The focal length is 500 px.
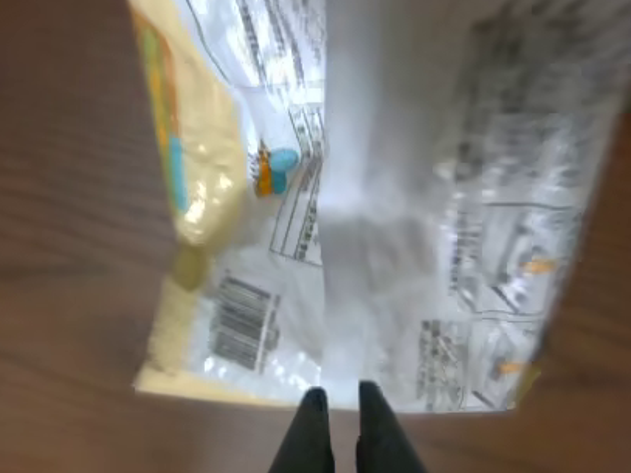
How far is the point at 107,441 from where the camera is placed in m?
0.249

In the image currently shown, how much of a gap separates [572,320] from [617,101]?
75 millimetres

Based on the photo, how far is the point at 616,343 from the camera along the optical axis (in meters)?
0.168

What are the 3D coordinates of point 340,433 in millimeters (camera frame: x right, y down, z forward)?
(11, 84, 212)

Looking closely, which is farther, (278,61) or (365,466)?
(278,61)

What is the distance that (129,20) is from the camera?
0.135 m

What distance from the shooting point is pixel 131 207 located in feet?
0.554

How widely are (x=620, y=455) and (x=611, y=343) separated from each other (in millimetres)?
64

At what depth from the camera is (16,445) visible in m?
0.264

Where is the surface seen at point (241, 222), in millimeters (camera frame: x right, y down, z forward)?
(-22, -4, 153)

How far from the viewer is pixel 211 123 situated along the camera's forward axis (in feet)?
0.463

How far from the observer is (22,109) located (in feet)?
0.510

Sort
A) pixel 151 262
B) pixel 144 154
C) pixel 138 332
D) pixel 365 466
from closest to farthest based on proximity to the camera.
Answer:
pixel 365 466, pixel 144 154, pixel 151 262, pixel 138 332

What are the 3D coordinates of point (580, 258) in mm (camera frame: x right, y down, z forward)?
(82, 7, 152)

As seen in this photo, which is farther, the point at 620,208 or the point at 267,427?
the point at 267,427

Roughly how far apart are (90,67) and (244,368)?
0.330 feet

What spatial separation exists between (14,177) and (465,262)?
0.148 meters

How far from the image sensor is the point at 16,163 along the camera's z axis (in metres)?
0.167

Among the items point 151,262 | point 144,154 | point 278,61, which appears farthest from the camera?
point 151,262

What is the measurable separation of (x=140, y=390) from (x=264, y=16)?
0.168 metres

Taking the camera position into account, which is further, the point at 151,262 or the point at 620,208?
the point at 151,262

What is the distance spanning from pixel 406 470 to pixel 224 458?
202 millimetres

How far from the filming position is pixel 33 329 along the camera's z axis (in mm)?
211
